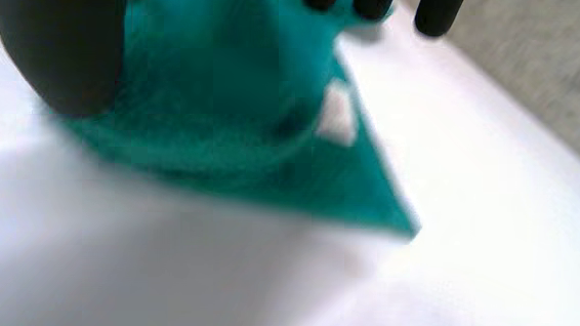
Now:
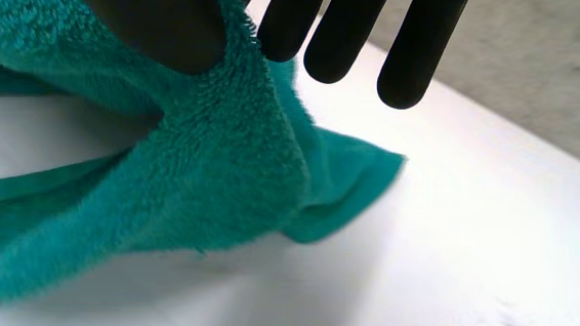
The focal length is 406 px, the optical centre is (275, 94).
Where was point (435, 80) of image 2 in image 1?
[566, 149]
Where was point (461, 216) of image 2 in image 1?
out of view
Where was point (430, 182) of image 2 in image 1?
out of view
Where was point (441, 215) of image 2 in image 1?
out of view
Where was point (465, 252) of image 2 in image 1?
out of view
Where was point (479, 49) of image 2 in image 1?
out of view
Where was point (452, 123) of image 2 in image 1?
out of view
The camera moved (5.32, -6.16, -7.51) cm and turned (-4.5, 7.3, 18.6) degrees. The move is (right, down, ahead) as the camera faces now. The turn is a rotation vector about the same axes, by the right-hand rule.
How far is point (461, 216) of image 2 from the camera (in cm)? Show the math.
Same point in image 1: out of view, so can't triangulate
Depth by eye ≈ 35.2 cm
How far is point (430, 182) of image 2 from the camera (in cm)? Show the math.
Same point in image 1: out of view, so can't triangulate
Depth by eye ≈ 38.2 cm
